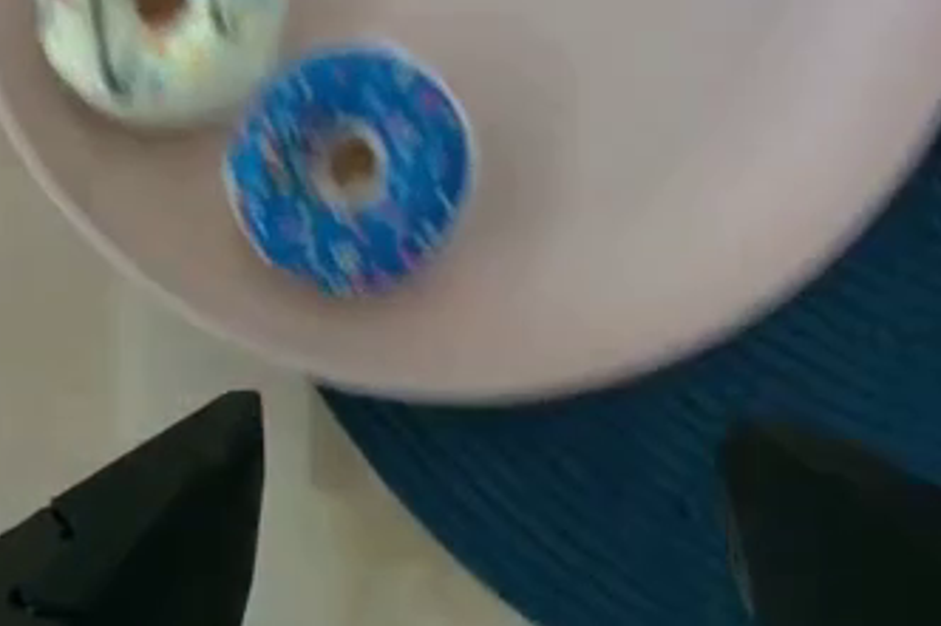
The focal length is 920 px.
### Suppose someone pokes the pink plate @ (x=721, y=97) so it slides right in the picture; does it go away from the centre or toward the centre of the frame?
Away from the centre.

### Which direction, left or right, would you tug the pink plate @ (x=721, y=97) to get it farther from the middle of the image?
Right.

